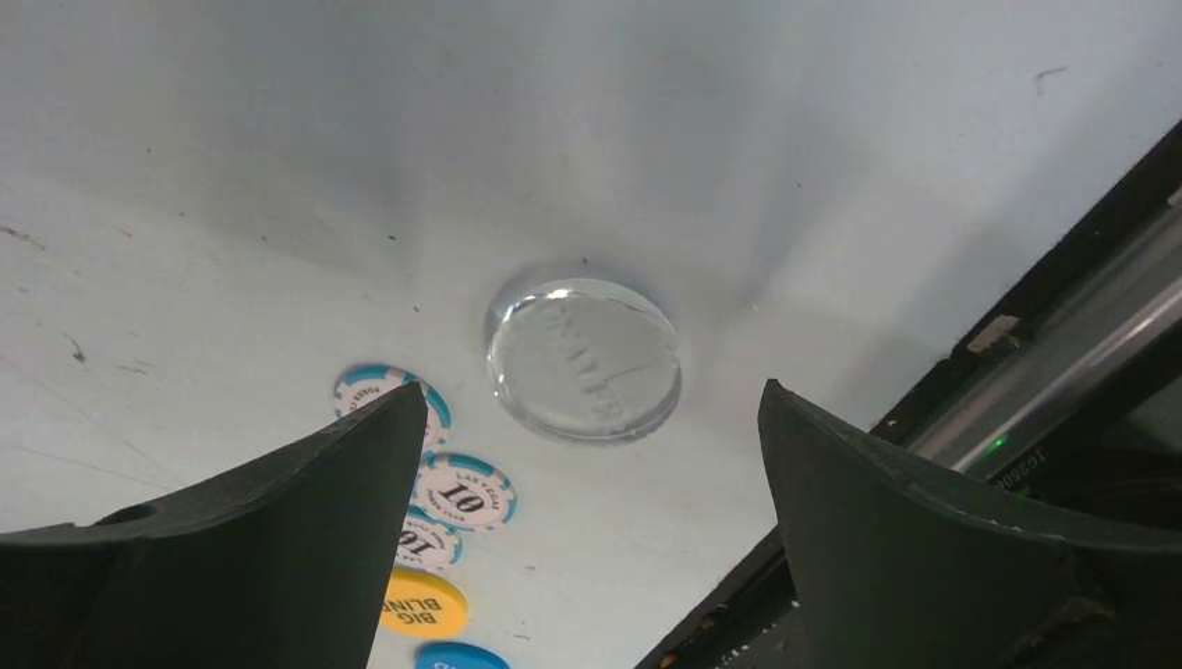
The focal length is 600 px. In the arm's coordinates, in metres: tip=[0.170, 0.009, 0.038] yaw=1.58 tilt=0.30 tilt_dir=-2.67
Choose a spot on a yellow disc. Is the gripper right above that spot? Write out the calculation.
Yellow disc: pixel (424, 606)
Where the gripper would land: (605, 330)
Offset right in the image ≈ -0.079 m
Offset up in the image ≈ -0.156 m
Image right, in the arm's axes = (cos(yaw), sin(yaw)) = (cos(1.58), sin(1.58)) = (-0.009, 1.000)
Image up, in the arm's axes = (-sin(yaw), cos(yaw)) = (-1.000, -0.009)
Move = offset right · image right + offset up · image up = -0.079 · (-0.009, 1.000) + (-0.156) · (-1.000, -0.009) = (0.157, -0.078) m
Goal = tip + move = (0.170, 0.009) + (0.157, -0.078) = (0.327, -0.069) m
Distance to move = √(0.157² + (-0.078)²) = 0.175 m
Lined up (within 0.02 m)? 0.175 ≥ 0.02, so no
